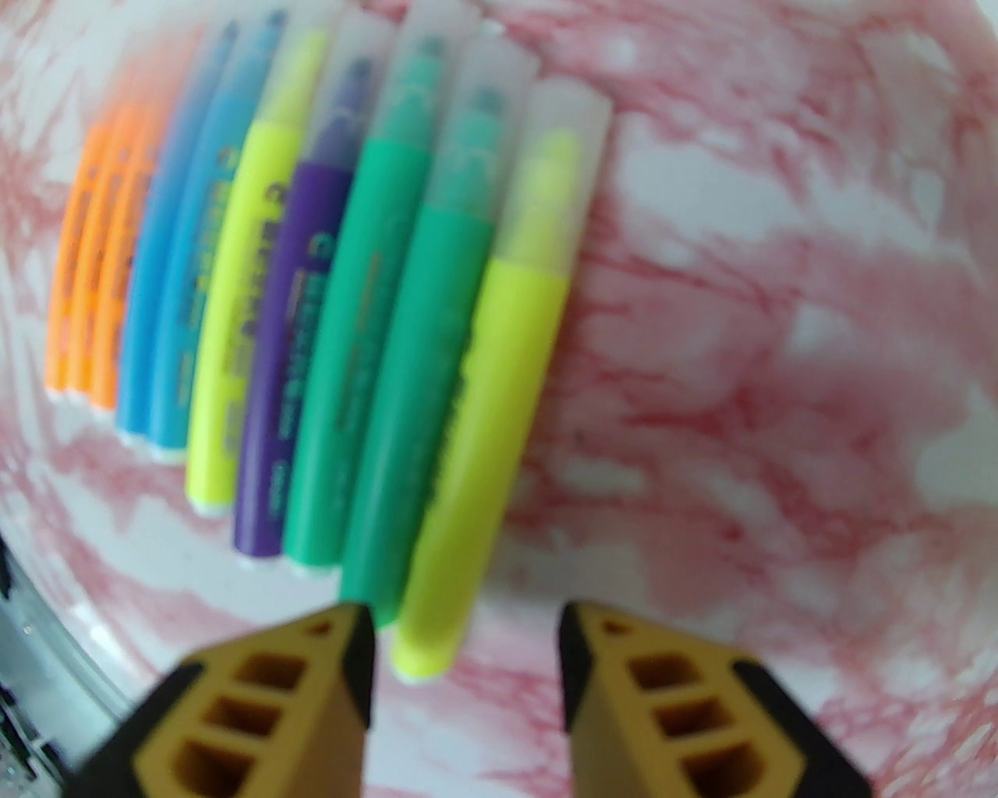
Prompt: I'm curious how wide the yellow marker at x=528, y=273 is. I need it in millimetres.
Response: roughly 15 millimeters

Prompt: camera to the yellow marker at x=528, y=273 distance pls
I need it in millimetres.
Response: Estimated at 88 millimeters.

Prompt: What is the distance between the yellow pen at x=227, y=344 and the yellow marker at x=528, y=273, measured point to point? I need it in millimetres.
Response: My estimate is 68 millimeters.

